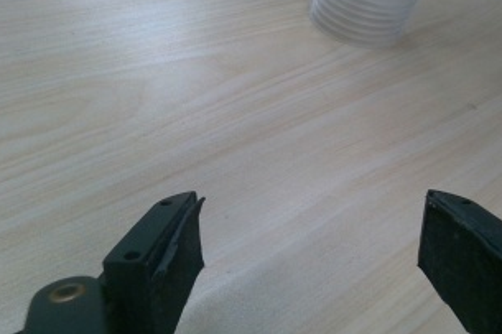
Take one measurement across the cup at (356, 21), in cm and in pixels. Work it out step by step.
Physical size ≈ 6.2 cm
Opposite edges: (313, 21), (407, 21)
Size in pixels = 407 - 313 = 94 px
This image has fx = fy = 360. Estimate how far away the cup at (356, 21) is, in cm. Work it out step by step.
Depth = focal length × physical size / size in pixels = 360 × 6.2 / 94 = 23.7 cm
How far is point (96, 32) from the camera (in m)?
0.204
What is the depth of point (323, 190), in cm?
16.9
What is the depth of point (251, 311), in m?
0.133
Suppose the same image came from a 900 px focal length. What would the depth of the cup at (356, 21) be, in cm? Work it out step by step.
Depth = focal length × physical size / size in pixels = 900 × 6.2 / 94 = 59.4 cm
